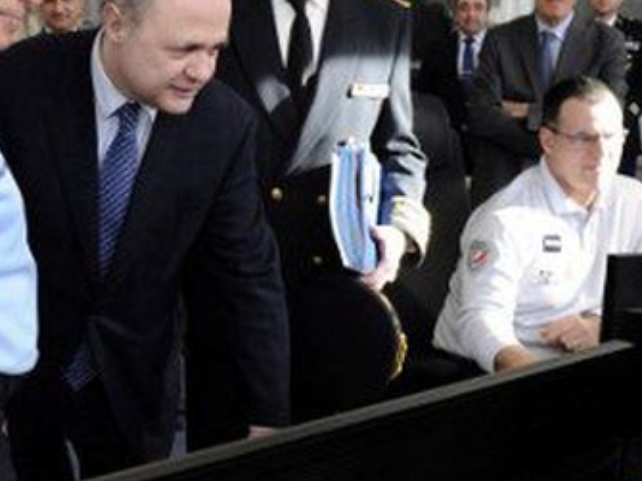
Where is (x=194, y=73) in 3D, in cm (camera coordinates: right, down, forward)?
(-18, -23, 162)

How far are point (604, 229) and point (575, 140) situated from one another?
19cm

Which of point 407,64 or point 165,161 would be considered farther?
point 407,64

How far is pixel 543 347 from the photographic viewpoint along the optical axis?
88.5 inches

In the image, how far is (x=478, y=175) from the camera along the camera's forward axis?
4.23 meters

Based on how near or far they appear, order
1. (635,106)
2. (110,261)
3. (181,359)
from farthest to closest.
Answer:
(635,106) > (181,359) > (110,261)

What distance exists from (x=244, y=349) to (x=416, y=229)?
1.40ft

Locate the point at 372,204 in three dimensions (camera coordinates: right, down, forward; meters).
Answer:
(0.09, -0.06, 2.05)

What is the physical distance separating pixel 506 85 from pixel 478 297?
200 centimetres

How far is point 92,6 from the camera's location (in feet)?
24.4

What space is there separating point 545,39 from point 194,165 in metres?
2.57

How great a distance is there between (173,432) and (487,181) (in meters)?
2.49

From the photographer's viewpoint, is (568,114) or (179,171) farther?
(568,114)

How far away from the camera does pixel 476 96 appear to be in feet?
13.4

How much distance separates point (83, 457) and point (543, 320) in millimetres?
948

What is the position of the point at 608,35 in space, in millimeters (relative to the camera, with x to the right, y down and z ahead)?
(991, -708, 4013)

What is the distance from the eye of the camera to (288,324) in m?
2.04

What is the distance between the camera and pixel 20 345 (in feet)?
4.46

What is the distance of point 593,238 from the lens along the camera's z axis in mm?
2341

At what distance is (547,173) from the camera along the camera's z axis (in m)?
2.36

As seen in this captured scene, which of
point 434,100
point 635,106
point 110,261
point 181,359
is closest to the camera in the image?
point 110,261

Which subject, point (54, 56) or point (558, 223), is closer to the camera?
point (54, 56)

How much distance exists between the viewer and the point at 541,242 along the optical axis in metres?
2.26
